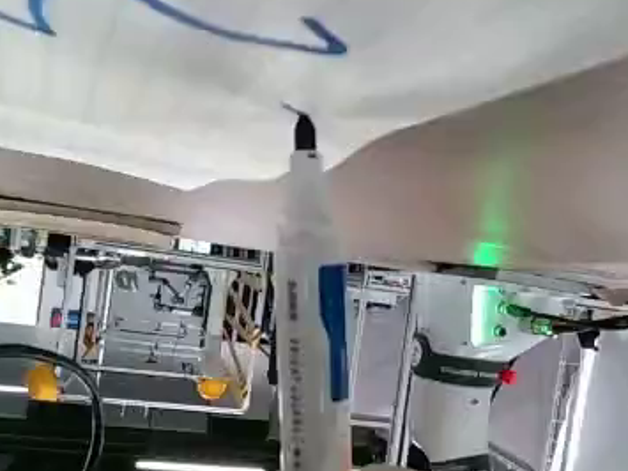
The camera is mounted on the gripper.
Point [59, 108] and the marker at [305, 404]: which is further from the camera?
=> point [59, 108]
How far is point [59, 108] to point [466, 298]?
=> approximately 71.8 cm
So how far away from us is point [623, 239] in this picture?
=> approximately 32.1 cm
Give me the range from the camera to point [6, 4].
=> approximately 10.0 cm
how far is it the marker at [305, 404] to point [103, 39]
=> approximately 7.1 cm
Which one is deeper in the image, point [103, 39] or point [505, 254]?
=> point [505, 254]
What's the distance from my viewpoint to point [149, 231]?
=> approximately 80.8 cm
